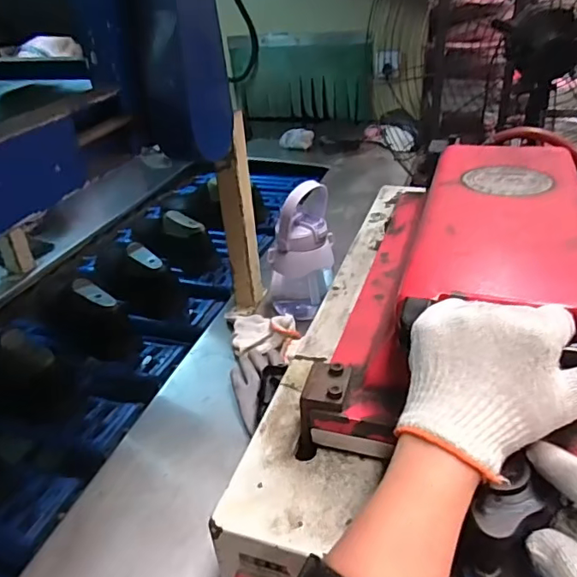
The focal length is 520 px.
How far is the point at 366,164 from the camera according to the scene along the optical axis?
5.119 feet

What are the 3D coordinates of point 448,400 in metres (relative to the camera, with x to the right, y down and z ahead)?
(0.100, 0.070, 0.324)

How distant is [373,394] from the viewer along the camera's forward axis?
0.437m

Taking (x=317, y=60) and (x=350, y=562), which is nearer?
(x=350, y=562)

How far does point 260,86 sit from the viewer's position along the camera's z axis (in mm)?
2062

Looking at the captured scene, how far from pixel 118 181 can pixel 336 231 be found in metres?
1.014

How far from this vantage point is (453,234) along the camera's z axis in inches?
19.38

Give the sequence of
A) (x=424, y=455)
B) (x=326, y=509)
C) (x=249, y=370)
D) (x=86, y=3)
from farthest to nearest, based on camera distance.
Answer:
(x=249, y=370) → (x=86, y=3) → (x=326, y=509) → (x=424, y=455)

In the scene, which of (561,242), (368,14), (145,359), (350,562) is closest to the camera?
(350,562)

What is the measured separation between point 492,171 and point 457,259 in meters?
0.227

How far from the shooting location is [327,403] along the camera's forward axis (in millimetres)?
424

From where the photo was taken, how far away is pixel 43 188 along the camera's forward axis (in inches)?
19.23

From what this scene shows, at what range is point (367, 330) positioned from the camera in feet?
1.709

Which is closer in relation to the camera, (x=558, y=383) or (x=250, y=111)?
(x=558, y=383)

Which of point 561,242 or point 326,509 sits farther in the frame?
point 561,242

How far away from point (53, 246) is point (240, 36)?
1239 millimetres

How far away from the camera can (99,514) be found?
57.9 centimetres

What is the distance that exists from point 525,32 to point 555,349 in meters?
1.045

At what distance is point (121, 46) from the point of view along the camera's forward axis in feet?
1.811

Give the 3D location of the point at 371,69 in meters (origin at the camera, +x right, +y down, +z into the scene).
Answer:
(0.306, -0.801, 1.894)

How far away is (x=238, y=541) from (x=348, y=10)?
1.863m

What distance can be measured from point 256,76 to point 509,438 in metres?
1.997

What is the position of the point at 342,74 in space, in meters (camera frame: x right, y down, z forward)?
(0.205, -0.810, 1.954)
